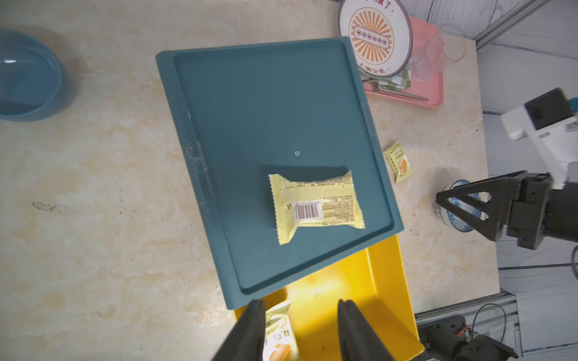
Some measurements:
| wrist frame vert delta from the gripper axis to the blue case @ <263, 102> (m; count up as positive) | +0.072 |
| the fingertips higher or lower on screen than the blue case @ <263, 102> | lower |
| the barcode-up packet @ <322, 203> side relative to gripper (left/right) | right |
